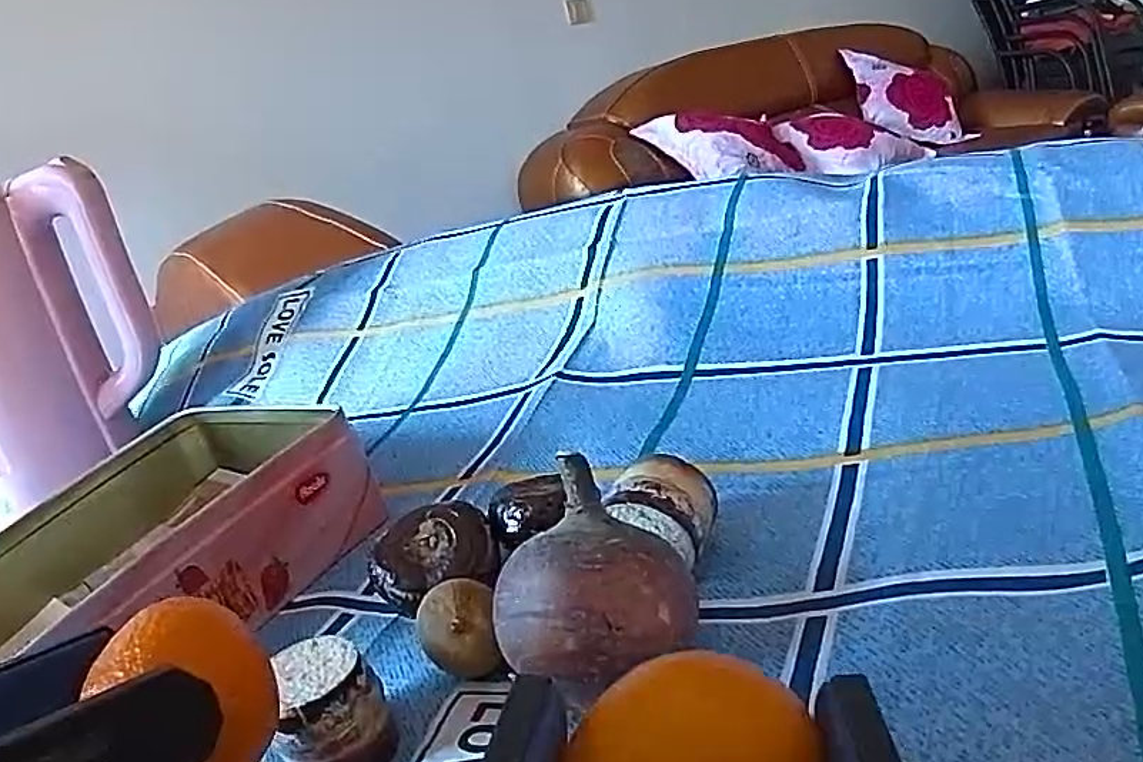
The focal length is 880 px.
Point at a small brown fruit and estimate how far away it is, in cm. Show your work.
Location: (460, 625)
Endpoints: (449, 580), (465, 680)
Size in pixels = √((465 - 449)² + (680 - 580)²) = 101 px
Actual size ≈ 2.8 cm
Depth = focal length × actual size / size in pixels = 880 × 2.8 / 101 = 24.4 cm
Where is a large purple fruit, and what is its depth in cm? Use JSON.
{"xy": [595, 597], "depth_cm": 19.5}
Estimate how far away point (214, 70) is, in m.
1.98
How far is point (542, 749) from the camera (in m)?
0.10
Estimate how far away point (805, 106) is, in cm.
281.0
